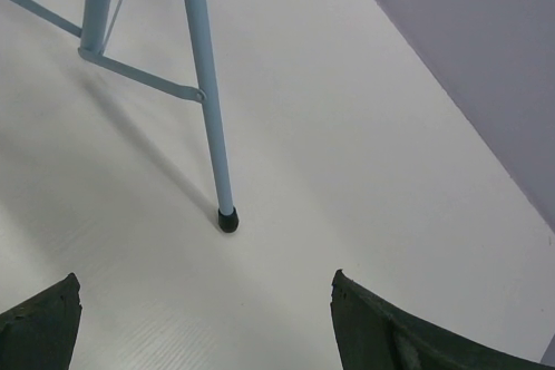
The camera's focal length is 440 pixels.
The approach depth from the fingertips to the leg at (193, 1) is about 0.188 m.
Laterally, the leg at (193, 1) lies away from the gripper tips by 0.010 m left.
